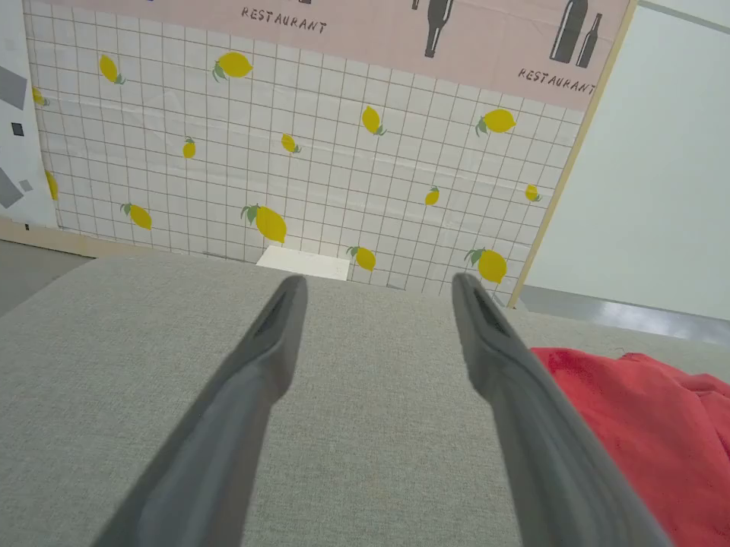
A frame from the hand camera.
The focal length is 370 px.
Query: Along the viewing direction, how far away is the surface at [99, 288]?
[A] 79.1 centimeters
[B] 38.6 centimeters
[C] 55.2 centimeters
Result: [B]
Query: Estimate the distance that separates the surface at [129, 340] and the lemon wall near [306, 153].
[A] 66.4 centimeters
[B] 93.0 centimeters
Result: [A]
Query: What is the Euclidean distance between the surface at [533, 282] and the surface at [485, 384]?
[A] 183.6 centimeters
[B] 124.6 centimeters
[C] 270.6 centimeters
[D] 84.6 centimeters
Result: [B]
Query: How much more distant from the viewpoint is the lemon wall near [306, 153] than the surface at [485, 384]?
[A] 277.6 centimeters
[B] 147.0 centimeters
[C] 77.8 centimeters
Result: [C]
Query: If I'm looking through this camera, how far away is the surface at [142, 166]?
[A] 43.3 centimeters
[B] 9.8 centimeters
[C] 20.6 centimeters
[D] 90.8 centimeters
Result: [D]
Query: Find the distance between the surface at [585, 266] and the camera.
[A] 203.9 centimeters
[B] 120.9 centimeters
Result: [B]
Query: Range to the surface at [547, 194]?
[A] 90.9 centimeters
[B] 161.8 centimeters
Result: [A]
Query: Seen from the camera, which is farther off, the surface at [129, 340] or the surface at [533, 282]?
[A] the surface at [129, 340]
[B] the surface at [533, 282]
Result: [B]
